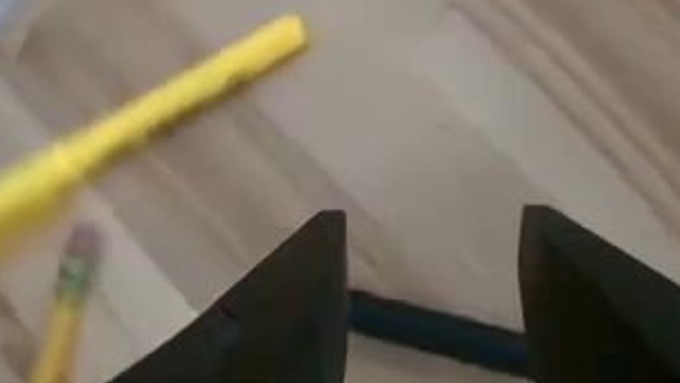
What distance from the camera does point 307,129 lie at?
18.7cm

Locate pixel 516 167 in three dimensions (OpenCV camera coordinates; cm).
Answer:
(4.2, -0.6, 17.1)

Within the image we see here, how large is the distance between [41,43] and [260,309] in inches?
6.62

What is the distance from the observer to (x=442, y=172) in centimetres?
17.7

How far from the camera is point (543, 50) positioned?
0.168m

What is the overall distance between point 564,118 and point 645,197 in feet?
0.082

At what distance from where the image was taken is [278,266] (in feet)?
0.277

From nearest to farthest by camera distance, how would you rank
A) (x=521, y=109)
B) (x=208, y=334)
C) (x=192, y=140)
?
(x=208, y=334), (x=521, y=109), (x=192, y=140)

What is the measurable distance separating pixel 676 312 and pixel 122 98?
0.167 metres

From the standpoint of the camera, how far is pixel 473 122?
174mm

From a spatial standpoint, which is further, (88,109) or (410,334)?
(88,109)

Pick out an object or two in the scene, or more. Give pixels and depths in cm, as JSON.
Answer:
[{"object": "black pen", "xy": [442, 341], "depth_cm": 17.3}]

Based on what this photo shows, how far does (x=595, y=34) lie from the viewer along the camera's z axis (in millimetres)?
164

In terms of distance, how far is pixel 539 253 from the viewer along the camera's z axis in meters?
0.090

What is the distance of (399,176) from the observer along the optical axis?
18.0cm

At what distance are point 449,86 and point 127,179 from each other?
93 mm

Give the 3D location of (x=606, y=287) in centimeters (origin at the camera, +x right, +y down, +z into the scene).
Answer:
(2.8, 1.0, 7.6)

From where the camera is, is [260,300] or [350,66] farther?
[350,66]
